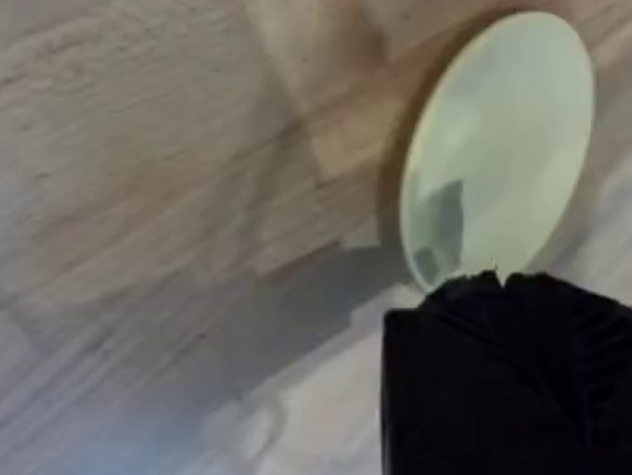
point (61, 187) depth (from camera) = 13.3 cm
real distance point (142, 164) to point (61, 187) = 1.8 cm
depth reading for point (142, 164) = 14.2 cm
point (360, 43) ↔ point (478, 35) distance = 4.5 cm
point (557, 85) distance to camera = 22.5 cm
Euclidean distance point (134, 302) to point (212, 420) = 5.5 cm
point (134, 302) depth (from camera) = 15.4 cm
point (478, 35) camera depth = 18.6 cm
